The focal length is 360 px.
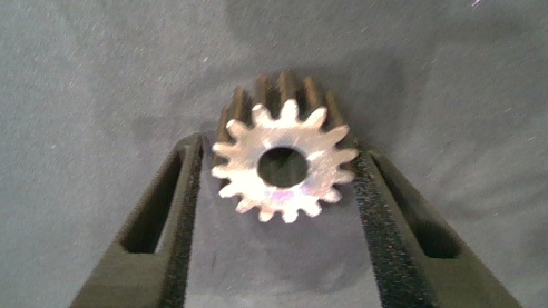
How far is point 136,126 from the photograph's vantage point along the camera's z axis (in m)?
0.124

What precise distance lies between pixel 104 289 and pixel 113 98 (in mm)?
72

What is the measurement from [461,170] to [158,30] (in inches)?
4.62

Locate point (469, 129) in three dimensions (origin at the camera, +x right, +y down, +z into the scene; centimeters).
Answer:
(6.7, -0.8, 13.0)

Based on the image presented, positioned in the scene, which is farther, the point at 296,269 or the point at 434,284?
the point at 296,269

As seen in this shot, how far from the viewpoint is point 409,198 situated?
97 millimetres

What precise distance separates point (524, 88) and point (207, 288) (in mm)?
149

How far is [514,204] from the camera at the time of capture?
0.148 meters

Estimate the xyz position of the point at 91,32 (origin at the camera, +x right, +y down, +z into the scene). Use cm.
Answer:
(-5.6, -3.8, 10.7)

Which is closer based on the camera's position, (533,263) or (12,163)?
(12,163)

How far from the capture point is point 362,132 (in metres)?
0.128

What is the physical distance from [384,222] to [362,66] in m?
0.050

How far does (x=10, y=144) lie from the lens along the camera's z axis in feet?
0.411

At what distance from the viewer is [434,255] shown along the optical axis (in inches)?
3.40

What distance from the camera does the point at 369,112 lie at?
4.91 inches

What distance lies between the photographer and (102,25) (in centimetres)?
10.6

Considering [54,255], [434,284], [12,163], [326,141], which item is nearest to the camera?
[434,284]
